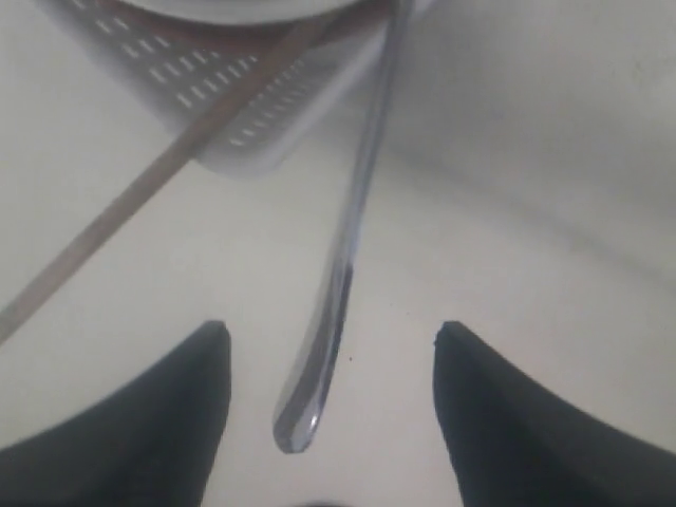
camera range to the spot at pixel (x=493, y=69):
19.8 cm.
the spot at pixel (x=91, y=274) depth value:
31.7 cm.
farther object (the spot at pixel (x=339, y=481) | the spot at pixel (x=426, y=231)):
The spot at pixel (x=339, y=481).
camera range to the spot at pixel (x=252, y=317):
29.0 cm.
